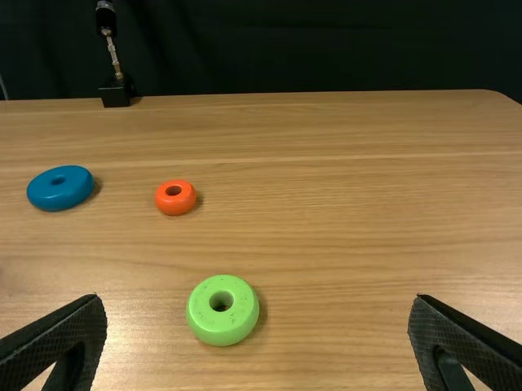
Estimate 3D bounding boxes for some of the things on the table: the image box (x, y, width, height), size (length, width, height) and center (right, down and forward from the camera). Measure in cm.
green ring: [186, 275, 73, 71], [5.0, 4.9, 2.1], [-2.7, 8.6, 23.1] cm

